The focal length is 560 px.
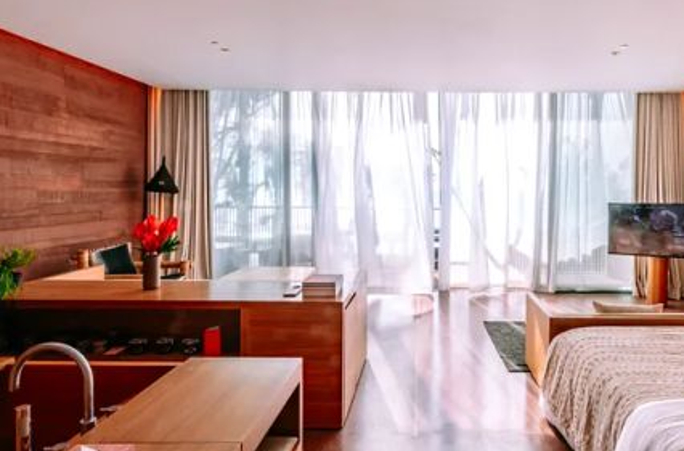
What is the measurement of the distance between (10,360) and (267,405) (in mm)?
1138

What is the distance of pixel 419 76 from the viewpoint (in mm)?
5531

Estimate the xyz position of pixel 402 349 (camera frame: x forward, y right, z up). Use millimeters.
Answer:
(4688, 522, -1037)

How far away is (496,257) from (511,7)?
3.99 meters

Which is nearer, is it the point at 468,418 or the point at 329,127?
the point at 468,418

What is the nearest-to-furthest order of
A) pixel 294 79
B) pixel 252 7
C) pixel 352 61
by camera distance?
pixel 252 7 < pixel 352 61 < pixel 294 79

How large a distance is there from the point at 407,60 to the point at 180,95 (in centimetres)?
319

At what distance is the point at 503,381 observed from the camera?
3.84 meters

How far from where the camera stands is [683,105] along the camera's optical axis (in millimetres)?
6090

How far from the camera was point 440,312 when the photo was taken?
5.95 meters

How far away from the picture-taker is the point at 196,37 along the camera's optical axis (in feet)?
14.8

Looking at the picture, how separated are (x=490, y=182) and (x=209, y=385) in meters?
5.64

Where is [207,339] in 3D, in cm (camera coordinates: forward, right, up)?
(315, -70, -61)

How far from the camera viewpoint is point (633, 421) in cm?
193

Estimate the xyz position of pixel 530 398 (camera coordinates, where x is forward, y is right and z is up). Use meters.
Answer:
(3.50, 1.23, -1.12)

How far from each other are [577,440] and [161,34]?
4.02m

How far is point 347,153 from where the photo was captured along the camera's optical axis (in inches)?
273

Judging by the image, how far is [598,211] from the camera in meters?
6.59

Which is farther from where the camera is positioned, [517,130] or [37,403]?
[517,130]

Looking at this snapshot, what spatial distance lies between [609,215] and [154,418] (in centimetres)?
573

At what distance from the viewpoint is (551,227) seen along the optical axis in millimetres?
6657

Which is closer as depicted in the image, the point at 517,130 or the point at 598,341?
the point at 598,341

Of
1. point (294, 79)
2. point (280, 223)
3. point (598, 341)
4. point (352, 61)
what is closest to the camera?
point (598, 341)
